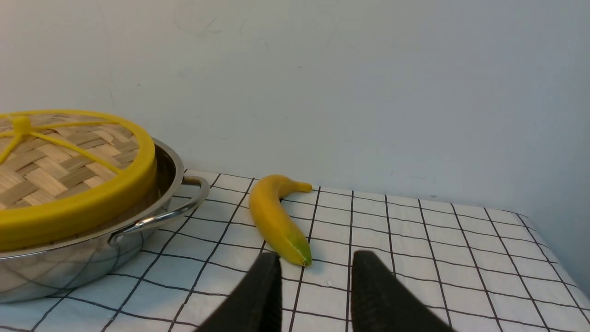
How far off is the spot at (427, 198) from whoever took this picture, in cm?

60.9 centimetres

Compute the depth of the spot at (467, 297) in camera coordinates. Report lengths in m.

0.418 metres

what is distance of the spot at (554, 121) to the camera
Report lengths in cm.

54.9 centimetres

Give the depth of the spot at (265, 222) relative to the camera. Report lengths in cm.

45.1 centimetres

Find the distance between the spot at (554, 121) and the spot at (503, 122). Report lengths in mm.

65 millimetres

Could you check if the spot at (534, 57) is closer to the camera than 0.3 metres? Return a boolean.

False

